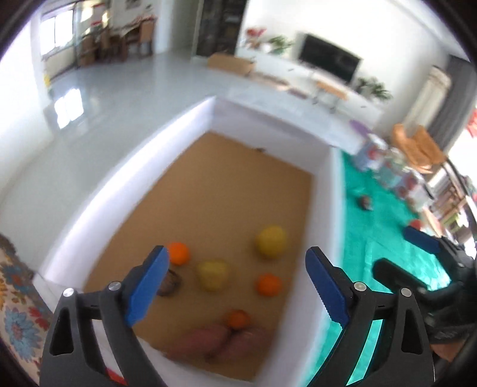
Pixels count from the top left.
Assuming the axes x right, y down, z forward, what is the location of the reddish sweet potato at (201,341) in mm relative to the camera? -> (-41, 171, 167)
